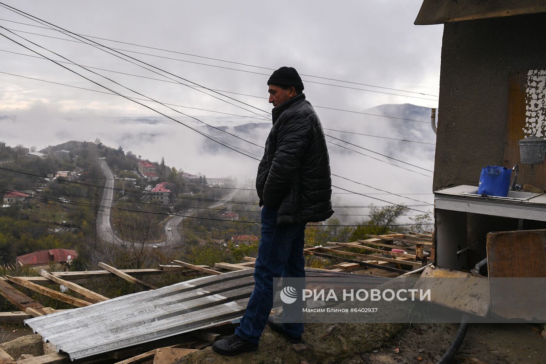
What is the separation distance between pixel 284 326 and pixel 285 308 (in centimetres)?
13

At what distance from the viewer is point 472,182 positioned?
464 centimetres

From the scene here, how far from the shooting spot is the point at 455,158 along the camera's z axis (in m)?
4.76

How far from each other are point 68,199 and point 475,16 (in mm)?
56074

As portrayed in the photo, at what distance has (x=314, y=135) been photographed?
2889mm

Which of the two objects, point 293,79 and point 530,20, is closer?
point 293,79

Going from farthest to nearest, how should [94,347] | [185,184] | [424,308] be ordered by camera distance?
[185,184], [424,308], [94,347]

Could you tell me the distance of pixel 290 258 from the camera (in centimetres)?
324

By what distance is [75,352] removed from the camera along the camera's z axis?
2900 mm

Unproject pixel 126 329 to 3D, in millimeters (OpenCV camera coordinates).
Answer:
(-1115, 1125, 3277)

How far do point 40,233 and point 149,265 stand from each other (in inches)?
1355

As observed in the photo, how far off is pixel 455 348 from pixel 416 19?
11.0 feet

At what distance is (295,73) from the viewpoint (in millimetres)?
3014

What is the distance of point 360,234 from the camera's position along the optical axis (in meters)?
18.7

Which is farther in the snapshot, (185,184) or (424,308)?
(185,184)

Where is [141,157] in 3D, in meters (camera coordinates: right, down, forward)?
(-21.35, -3.92, 69.62)

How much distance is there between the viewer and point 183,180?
5734cm

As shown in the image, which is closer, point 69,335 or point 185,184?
point 69,335

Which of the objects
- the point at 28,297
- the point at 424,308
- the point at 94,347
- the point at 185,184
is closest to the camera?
the point at 94,347

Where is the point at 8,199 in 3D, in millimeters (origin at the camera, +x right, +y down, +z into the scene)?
(-29295, 1900, 47531)

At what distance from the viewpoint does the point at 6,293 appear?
16.3 feet

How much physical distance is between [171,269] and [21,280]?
1982 mm

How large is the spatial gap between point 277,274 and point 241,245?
15858 mm
